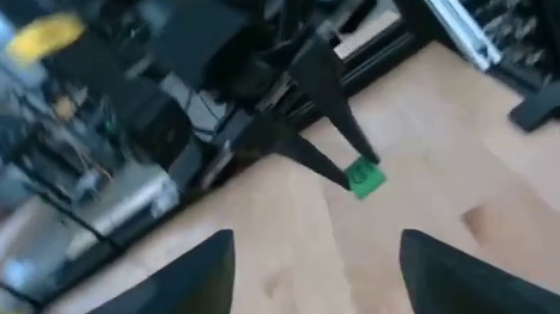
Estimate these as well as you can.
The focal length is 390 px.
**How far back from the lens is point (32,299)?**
approximately 623 millimetres

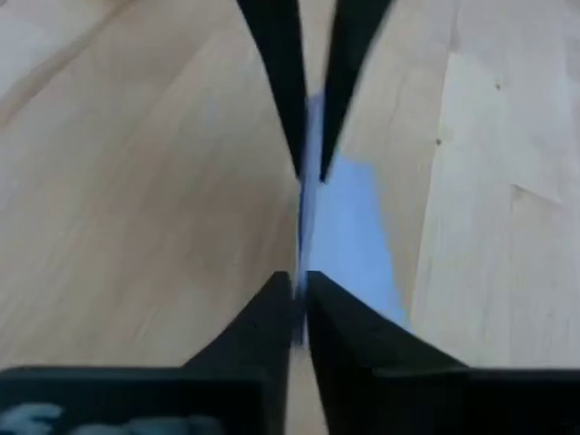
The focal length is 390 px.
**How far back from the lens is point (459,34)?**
approximately 292 millimetres

